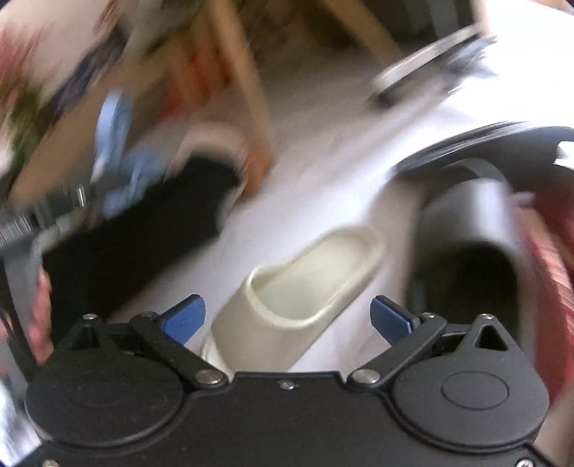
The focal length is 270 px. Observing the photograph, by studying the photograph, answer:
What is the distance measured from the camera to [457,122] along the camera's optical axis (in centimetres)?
43.7

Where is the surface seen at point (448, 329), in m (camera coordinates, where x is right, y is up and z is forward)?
(0.056, -0.032, 0.079)

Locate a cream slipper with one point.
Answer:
(309,277)

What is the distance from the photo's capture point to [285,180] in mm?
529

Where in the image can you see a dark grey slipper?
[466, 244]

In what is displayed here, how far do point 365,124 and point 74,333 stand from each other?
24.31 inches

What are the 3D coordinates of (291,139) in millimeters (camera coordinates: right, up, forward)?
(6, 243, 635)

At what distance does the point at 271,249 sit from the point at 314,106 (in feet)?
1.697

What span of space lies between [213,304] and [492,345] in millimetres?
382

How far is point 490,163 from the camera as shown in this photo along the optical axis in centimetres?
25.2

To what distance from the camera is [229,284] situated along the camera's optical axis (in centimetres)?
40.7

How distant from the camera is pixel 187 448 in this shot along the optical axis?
3.4cm

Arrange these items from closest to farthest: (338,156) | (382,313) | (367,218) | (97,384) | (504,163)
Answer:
(97,384)
(382,313)
(504,163)
(367,218)
(338,156)

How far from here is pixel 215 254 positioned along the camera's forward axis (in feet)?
1.538

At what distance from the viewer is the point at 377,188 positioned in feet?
1.349

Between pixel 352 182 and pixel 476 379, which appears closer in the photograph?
pixel 476 379

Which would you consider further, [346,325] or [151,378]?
[346,325]

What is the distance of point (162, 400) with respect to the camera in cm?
4.5

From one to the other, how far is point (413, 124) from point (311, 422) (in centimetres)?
58.0
